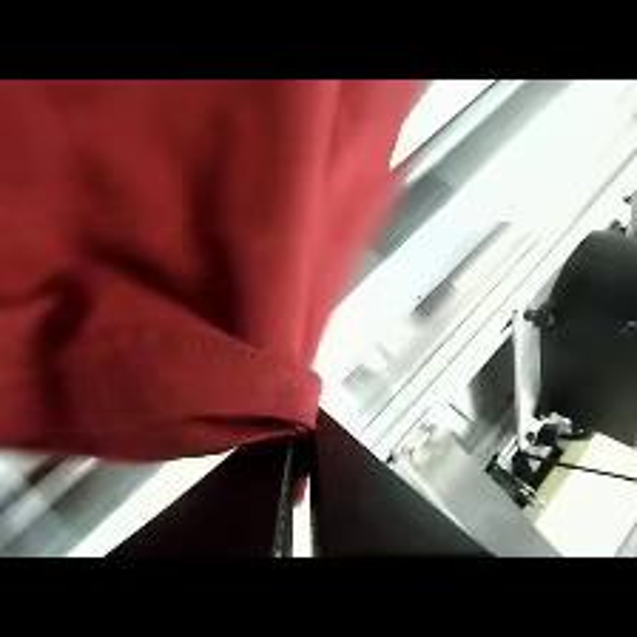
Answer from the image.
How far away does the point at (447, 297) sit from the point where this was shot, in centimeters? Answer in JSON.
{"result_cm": 39.4}
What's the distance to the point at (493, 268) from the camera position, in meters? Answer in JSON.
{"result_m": 0.416}
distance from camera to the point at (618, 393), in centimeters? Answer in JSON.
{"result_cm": 48.5}
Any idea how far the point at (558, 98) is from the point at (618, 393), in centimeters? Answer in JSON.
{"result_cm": 21.7}
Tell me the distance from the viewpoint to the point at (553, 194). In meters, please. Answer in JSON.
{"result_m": 0.431}
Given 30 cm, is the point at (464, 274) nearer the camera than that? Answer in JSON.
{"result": false}
